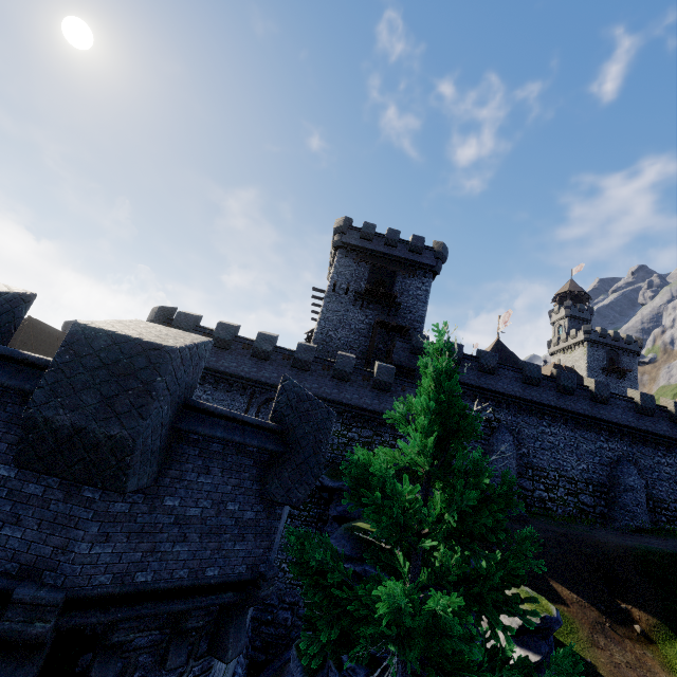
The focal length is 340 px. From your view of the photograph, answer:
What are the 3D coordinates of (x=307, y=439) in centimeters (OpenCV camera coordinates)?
(-59, 192, 644)

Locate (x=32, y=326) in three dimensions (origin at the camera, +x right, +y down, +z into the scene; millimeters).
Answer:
(-47807, -1899, 52844)

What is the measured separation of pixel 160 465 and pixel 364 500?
10.1 ft

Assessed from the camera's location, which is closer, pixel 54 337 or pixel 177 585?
pixel 177 585

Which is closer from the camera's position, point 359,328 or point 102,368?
point 102,368

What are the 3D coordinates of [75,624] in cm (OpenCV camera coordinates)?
(-323, 352, 416)

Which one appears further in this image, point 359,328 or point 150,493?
point 359,328

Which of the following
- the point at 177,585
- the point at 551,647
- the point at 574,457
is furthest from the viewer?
the point at 574,457

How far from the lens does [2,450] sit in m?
4.40

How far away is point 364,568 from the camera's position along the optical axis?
479 inches

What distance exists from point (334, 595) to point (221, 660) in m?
2.40

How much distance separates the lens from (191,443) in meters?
5.21

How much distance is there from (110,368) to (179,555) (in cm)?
300

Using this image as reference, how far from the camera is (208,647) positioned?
5793 millimetres

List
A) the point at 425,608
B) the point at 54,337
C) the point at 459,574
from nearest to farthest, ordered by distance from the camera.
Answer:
the point at 425,608 → the point at 459,574 → the point at 54,337

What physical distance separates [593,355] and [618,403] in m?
41.6

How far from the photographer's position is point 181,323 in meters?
24.3

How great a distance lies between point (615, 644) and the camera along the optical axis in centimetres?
1269

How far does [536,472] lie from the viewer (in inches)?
1062

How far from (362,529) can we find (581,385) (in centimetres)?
2531

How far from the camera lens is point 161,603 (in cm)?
494

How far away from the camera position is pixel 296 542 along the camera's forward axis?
555 centimetres

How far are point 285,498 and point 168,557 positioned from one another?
1.93 meters
